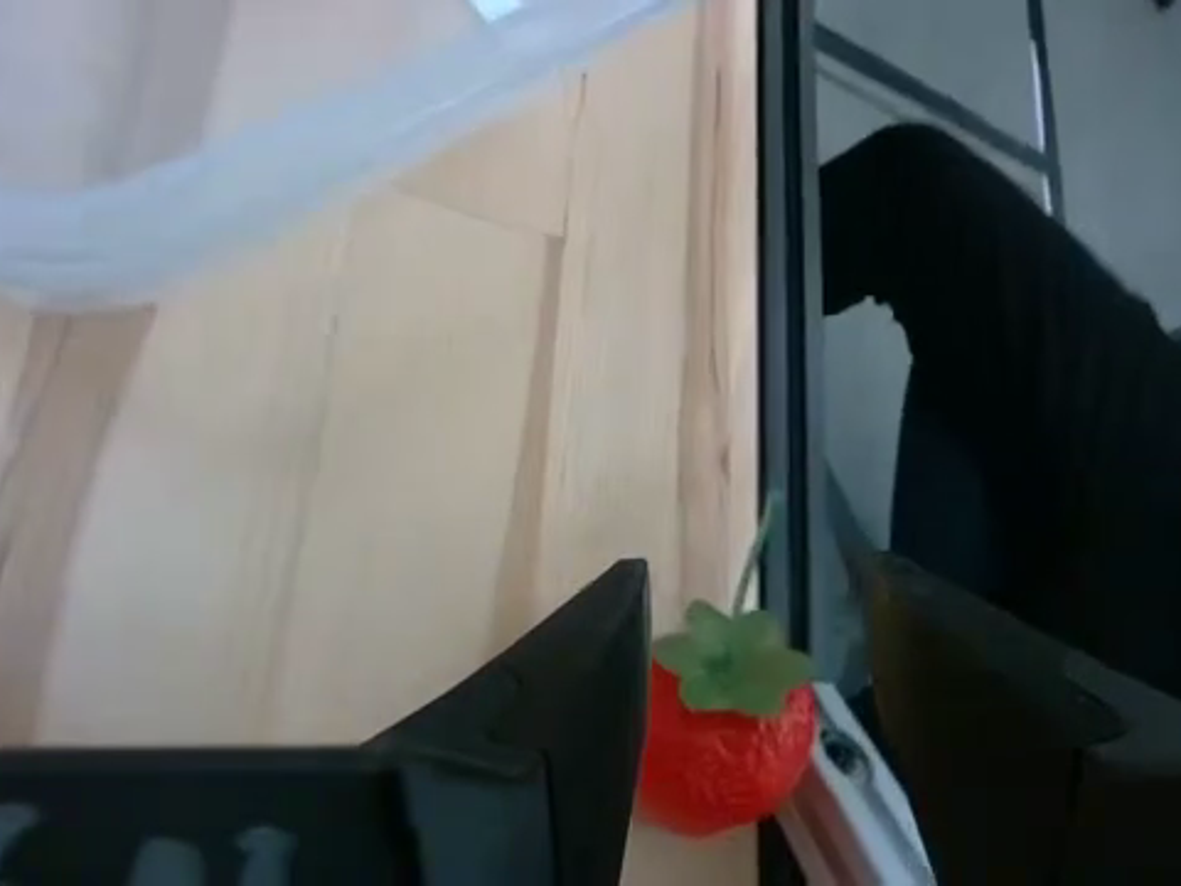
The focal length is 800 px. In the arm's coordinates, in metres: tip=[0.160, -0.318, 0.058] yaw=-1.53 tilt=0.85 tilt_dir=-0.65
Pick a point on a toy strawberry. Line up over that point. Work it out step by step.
Toy strawberry: at (719, 729)
Spot straight below the gripper: (546, 616)
Gap right in the picture ≈ 0.016 m
Gap up in the picture ≈ -0.021 m
Picture right, in the arm's axes = (cos(yaw), sin(yaw)) = (cos(-1.53), sin(-1.53)) = (0.041, -0.999)
Picture up, in the arm's axes = (-sin(yaw), cos(yaw)) = (0.999, 0.041)
Move = gap right × picture right + gap up × picture up = 0.016 × (0.041, -0.999) + (-0.021) × (0.999, 0.041) = (-0.020, -0.017) m
New position = tip + move = (0.160, -0.318) + (-0.020, -0.017) = (0.140, -0.335) m
Distance to move = √((-0.020)² + (-0.017)²) = 0.026 m
Lined up already (within 0.02 m)? 0.026 ≥ 0.02, so no
